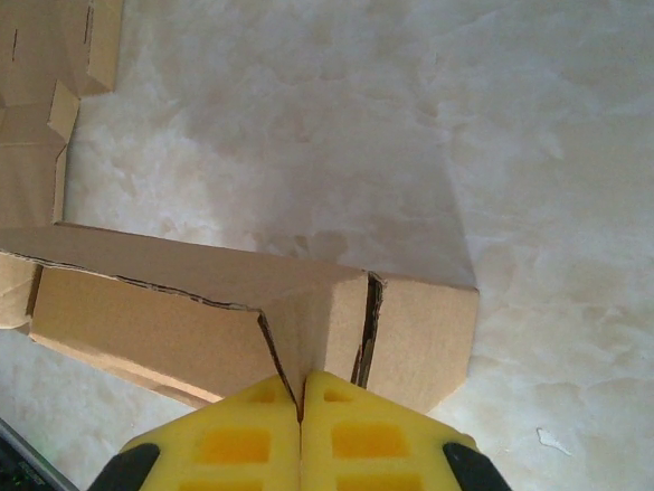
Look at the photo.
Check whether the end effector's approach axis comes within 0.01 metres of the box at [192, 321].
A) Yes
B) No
B)
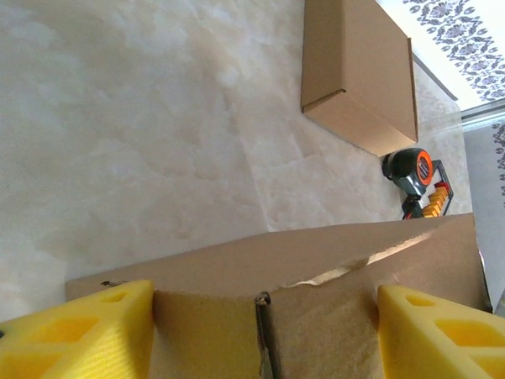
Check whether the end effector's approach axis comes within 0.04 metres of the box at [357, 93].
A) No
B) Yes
A)
